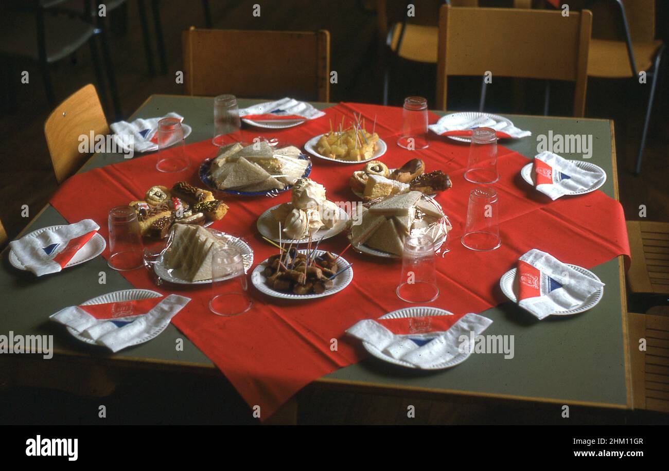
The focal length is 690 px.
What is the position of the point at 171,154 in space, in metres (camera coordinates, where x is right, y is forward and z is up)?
(-0.48, 2.02, 0.24)

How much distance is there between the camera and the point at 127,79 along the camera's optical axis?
186 inches

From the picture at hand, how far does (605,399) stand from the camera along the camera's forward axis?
115 cm

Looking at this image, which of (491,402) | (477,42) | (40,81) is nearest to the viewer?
(491,402)

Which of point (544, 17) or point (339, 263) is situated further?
point (544, 17)

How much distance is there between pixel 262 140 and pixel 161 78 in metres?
2.85

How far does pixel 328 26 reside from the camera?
5375 millimetres

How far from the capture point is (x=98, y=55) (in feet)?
12.6

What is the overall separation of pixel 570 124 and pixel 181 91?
9.75 ft

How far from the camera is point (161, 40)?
182 inches

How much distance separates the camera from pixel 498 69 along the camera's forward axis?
8.29 feet

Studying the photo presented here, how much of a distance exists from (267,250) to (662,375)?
98cm

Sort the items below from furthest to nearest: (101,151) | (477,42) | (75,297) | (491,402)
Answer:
(477,42) → (101,151) → (75,297) → (491,402)

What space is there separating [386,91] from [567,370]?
2.51 metres

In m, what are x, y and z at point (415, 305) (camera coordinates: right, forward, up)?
(0.16, 1.39, -0.14)

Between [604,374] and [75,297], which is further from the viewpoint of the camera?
[75,297]

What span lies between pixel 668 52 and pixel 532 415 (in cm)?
243

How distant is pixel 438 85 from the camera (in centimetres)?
255

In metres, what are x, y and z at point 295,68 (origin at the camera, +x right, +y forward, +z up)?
(-0.15, 2.57, 0.63)

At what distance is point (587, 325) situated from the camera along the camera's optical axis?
1322mm

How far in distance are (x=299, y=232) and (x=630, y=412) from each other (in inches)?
30.6

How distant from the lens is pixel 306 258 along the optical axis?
1.46 metres
